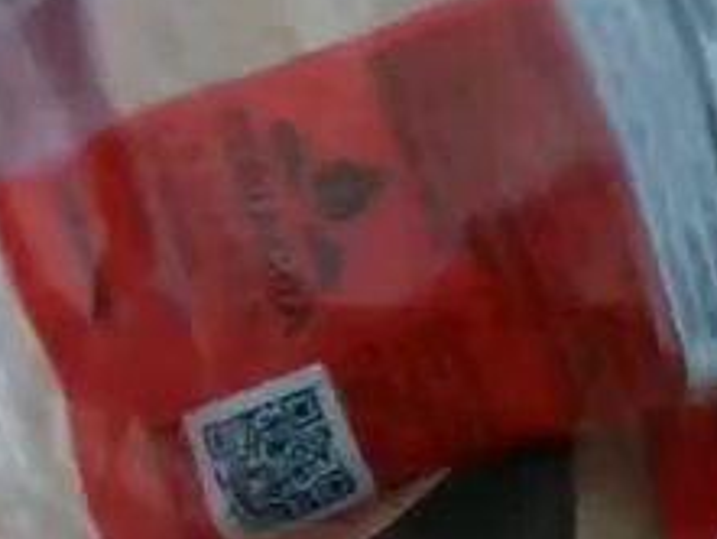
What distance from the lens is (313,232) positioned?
0.091 metres

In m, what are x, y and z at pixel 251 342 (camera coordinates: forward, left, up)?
(0.093, 0.008, -0.006)

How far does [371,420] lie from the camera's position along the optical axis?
9.3 centimetres

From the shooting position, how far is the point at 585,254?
0.288ft

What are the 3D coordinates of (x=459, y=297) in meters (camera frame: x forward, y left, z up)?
(0.090, -0.009, -0.002)

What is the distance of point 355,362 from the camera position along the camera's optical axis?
0.092 m

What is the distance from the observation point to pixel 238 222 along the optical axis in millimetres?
93

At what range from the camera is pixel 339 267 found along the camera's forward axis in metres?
0.091

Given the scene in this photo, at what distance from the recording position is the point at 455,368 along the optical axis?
0.300 feet

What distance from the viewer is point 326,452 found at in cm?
9.4

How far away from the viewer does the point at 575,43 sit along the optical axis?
0.088 meters

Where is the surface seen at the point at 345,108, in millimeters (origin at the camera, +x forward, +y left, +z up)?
(91, 1, 14)
